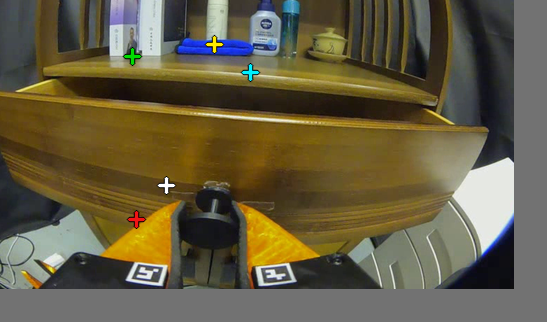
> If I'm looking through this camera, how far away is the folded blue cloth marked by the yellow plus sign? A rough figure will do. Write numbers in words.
Three hundred fifty-four millimetres
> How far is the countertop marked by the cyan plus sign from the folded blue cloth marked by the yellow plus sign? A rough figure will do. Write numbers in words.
One hundred seventy-four millimetres
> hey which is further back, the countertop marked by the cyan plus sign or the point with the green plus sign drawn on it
The point with the green plus sign drawn on it
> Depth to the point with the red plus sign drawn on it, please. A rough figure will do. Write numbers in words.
One hundred sixty-two millimetres
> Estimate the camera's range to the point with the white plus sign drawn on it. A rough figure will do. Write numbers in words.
One hundred forty-five millimetres
